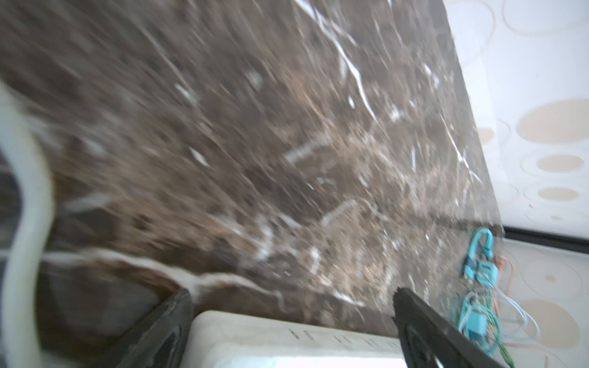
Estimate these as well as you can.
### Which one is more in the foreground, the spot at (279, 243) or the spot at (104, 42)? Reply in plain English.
It looks like the spot at (104, 42) is nearer.

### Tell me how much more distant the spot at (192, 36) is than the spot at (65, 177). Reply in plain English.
The spot at (192, 36) is farther by 2 cm.

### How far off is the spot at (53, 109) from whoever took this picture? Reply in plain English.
Its depth is about 7 cm.

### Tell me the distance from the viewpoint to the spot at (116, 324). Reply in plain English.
That's 8 cm.

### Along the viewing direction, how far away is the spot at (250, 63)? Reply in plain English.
About 11 cm from the camera.

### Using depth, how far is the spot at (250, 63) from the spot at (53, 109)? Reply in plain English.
I get 8 cm.

